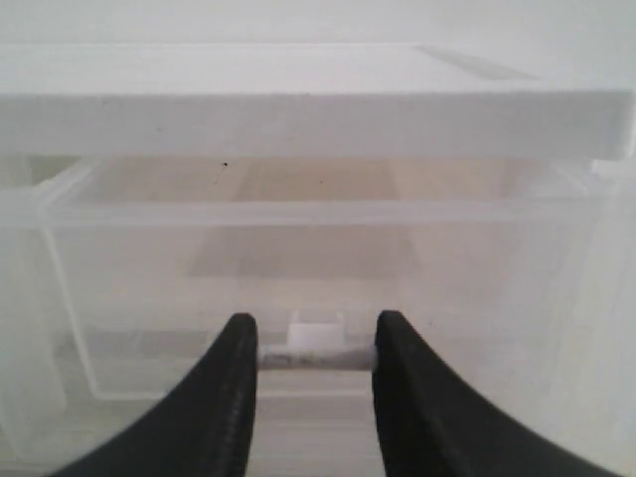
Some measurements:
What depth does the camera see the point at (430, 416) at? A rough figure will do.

Relative to the camera, the point at (430, 416) sits at a depth of 7 centimetres.

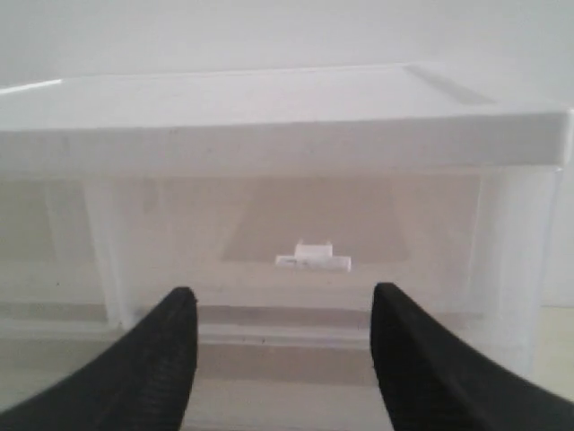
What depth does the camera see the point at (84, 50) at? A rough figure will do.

Relative to the camera, the point at (84, 50) sits at a depth of 43 centimetres.

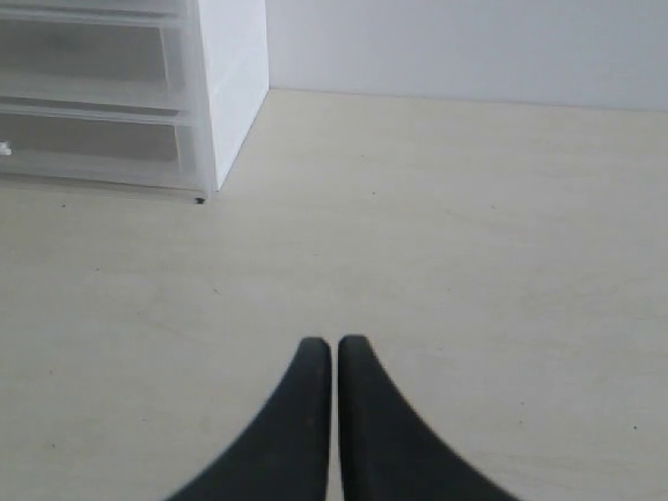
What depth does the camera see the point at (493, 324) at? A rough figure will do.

Relative to the camera, the point at (493, 324) sits at a depth of 38 centimetres.

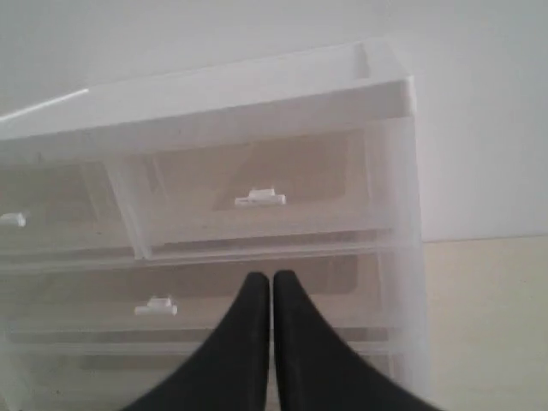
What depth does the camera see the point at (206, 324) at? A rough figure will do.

Relative to the camera, the point at (206, 324) sits at a depth of 31 centimetres.

